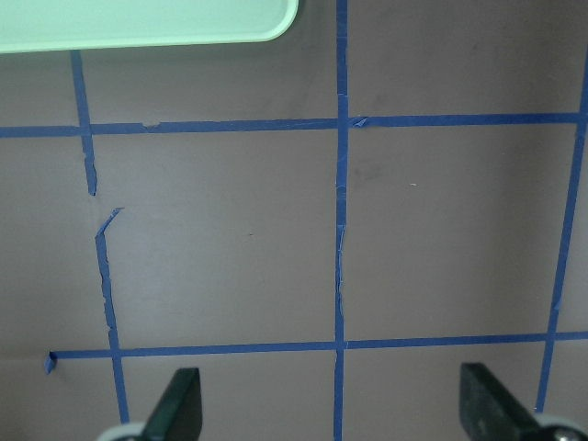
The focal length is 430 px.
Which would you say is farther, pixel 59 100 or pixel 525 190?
pixel 525 190

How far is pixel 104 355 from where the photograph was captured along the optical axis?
0.465 metres

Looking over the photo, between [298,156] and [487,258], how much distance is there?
229mm

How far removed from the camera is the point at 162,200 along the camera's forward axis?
42.4 centimetres

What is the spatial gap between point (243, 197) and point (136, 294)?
0.507ft

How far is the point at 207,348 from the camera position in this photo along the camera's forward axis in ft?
1.533

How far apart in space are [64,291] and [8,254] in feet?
0.216

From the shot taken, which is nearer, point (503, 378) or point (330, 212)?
point (330, 212)

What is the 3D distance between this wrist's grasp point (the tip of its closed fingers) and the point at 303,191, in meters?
0.281

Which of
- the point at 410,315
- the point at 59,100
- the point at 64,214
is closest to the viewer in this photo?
the point at 59,100

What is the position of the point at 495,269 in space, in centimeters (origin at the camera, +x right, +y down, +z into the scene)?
(21.5, 5.1, 45.6)

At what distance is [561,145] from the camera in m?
0.425

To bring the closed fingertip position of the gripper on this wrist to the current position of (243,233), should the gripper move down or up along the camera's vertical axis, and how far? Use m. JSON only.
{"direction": "up", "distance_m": 0.046}

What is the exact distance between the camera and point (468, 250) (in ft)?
1.474

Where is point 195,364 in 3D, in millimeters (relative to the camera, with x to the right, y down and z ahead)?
(-111, 157, 472)

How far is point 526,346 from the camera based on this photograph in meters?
0.482

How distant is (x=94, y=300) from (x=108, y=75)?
22.8 cm

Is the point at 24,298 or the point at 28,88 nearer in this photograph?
the point at 28,88

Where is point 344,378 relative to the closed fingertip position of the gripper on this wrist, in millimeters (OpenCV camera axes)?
(43, 119, 323)

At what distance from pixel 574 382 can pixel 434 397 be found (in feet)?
0.547

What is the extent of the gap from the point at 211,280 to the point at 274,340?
9.6cm

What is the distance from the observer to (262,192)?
42.6cm

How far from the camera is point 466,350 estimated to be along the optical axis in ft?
1.574

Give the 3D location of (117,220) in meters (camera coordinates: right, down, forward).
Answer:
(-0.178, -0.001, 0.427)

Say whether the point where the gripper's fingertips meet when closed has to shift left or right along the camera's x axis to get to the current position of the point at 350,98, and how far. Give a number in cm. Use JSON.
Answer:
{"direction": "right", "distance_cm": 4.0}

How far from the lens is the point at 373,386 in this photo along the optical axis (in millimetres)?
487

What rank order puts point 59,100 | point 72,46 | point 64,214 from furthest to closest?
1. point 64,214
2. point 59,100
3. point 72,46
